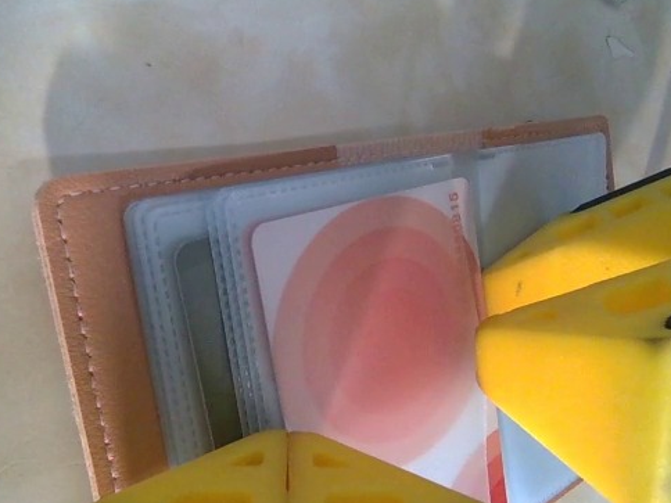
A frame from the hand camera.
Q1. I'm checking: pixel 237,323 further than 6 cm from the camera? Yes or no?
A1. Yes

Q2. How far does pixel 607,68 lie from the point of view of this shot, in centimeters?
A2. Approx. 17.8 cm

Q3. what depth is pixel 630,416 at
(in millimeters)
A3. Approx. 84 mm

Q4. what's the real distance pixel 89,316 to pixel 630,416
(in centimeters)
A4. Approx. 8.3 cm

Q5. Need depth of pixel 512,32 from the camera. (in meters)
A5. Approx. 0.150 m

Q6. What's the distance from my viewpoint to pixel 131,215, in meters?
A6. Approx. 0.084 m

